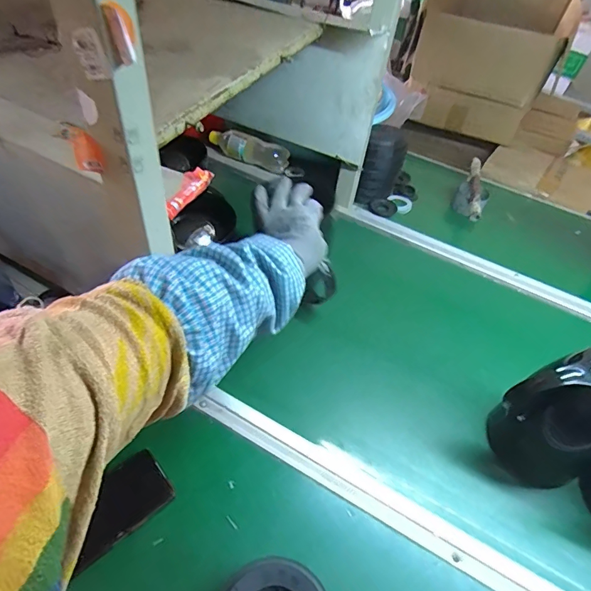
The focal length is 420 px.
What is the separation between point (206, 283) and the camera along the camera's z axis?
365 mm

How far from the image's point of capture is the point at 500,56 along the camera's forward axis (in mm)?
1383

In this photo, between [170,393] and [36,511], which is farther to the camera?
[170,393]

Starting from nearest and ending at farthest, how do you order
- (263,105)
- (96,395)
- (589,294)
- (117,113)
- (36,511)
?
1. (36,511)
2. (96,395)
3. (117,113)
4. (263,105)
5. (589,294)

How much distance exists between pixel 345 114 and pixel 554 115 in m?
1.258

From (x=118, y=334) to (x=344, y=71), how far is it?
68.1cm

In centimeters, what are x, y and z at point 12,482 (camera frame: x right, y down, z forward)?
(-12.6, 8.3, 18.5)

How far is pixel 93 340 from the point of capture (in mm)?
258

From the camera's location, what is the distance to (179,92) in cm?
55.4

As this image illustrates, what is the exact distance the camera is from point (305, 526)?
0.516 m

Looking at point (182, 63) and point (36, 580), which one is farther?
point (182, 63)

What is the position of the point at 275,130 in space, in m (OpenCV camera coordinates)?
(-0.044, -0.366, 0.921)

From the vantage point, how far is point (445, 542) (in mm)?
518

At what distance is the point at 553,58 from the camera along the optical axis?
133.1 centimetres

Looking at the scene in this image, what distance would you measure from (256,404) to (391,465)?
0.211m

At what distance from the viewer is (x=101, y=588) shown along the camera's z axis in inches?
17.75

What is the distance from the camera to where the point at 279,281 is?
0.456 m

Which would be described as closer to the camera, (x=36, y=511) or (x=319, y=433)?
(x=36, y=511)

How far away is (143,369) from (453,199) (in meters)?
0.929

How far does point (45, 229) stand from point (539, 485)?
0.774 metres

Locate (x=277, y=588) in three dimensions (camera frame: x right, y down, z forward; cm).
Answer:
(-1.9, 30.5, 43.4)

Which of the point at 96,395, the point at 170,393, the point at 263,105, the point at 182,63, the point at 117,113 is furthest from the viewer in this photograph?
the point at 263,105

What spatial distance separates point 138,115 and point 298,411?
0.469 m
